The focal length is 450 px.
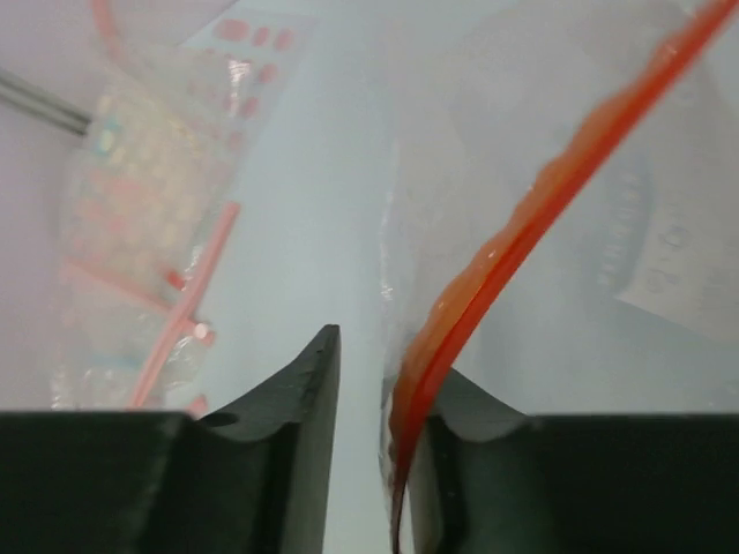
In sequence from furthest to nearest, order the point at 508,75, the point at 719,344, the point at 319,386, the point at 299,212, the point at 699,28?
the point at 299,212 → the point at 508,75 → the point at 699,28 → the point at 719,344 → the point at 319,386

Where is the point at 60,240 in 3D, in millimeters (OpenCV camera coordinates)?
(-386, -32, 569)

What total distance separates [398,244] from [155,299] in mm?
279

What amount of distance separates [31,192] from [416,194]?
1.717 feet

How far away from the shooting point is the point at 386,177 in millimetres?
367

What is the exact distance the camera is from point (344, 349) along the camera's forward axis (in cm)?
35.4

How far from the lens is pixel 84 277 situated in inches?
20.74

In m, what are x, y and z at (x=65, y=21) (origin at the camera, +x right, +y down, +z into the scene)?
(-0.348, -0.280, 0.528)

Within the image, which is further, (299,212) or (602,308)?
(299,212)

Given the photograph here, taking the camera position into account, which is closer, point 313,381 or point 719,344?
point 313,381

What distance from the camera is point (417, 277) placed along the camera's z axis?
0.330 m

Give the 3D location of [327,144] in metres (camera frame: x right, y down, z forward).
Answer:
(-0.037, -0.110, 0.408)

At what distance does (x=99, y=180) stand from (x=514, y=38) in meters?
0.498

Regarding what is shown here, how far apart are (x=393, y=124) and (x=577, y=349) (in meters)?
0.223

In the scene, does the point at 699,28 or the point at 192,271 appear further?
the point at 192,271

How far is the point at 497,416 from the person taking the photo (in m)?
0.077

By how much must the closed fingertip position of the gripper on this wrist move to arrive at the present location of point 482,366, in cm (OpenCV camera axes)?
(7.6, 4.7, 14.7)

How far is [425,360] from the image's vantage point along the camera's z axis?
110 mm

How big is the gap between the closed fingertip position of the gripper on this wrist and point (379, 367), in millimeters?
194

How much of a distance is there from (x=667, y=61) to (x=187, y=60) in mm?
495

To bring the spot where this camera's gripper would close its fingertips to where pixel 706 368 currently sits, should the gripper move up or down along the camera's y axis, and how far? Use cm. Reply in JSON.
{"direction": "down", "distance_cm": 3.6}

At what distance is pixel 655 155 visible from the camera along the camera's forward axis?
0.881 ft

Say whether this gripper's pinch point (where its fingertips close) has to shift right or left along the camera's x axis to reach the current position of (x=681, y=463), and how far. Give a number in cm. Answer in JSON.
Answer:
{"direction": "right", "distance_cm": 2.5}

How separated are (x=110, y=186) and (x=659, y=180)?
22.15 inches

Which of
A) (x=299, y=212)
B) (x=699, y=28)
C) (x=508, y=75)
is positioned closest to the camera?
(x=699, y=28)

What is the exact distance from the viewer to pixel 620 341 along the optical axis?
10.18 inches

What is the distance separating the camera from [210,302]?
1.449 ft
